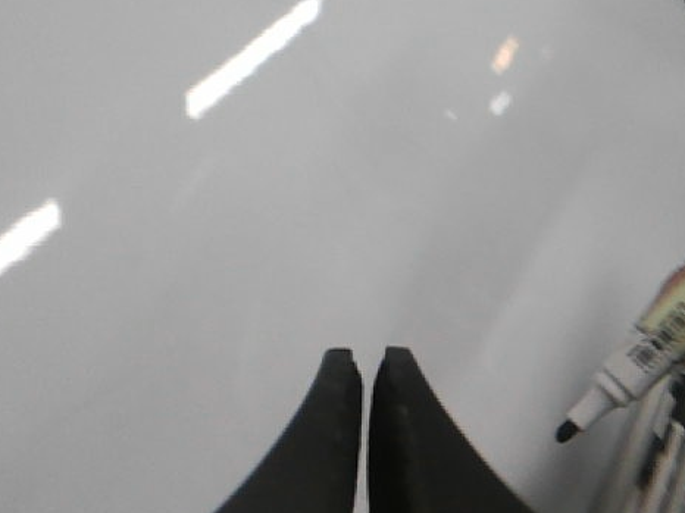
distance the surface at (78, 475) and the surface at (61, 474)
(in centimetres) 0.5
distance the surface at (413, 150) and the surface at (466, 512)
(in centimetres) 27.1
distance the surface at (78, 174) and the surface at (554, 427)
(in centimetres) 25.6
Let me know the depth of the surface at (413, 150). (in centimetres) 33.3
